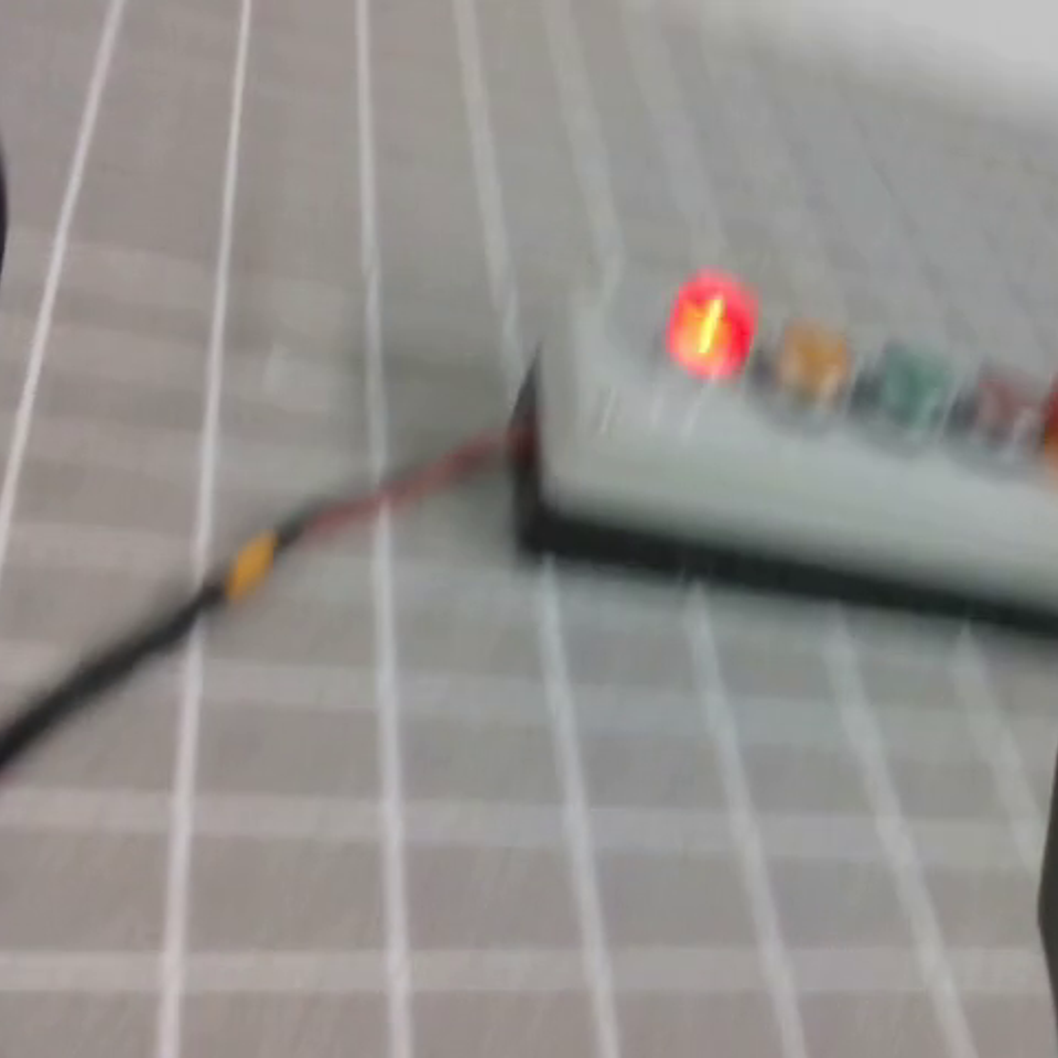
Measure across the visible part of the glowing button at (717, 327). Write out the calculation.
Real size ≈ 2.3 cm
Opposite edges: (671, 315), (752, 336)
Size in the image = √((752 - 671)² + (336 - 315)²) = 84 px
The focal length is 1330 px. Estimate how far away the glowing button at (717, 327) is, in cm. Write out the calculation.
Depth = focal length × real size / size in the image = 1330 × 2.3 / 84 = 36.4 cm
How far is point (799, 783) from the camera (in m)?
0.376
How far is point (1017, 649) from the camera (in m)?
0.445
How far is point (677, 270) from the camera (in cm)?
53.6
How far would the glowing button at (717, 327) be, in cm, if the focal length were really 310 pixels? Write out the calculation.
Depth = focal length × real size / size in the image = 310 × 2.3 / 84 = 8.5 cm
